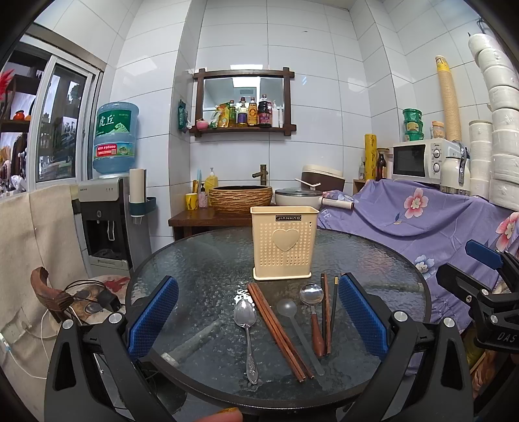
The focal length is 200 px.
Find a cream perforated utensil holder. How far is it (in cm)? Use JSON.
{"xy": [284, 243], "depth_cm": 41.8}
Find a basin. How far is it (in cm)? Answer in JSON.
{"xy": [240, 195], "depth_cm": 104.1}
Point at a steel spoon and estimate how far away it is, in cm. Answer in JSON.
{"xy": [245, 318], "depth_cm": 28.8}
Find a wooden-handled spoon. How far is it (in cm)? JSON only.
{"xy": [311, 296], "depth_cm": 34.1}
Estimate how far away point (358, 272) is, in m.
0.45
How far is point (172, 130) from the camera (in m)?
1.02
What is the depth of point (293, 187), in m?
1.49
